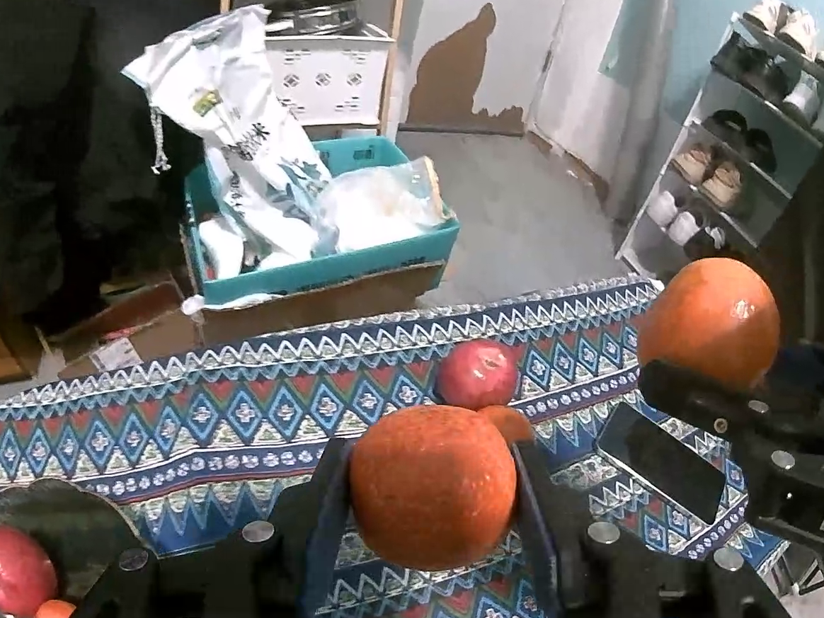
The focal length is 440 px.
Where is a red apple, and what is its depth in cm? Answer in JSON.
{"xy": [479, 372], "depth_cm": 35.3}
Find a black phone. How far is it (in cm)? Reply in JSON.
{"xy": [633, 439], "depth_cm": 39.8}
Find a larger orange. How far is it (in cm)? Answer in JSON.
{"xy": [715, 321], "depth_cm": 12.4}
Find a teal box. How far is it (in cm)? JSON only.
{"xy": [345, 154], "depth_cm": 68.4}
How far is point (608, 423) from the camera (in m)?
0.409
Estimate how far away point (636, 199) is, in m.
1.384
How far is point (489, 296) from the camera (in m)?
1.058
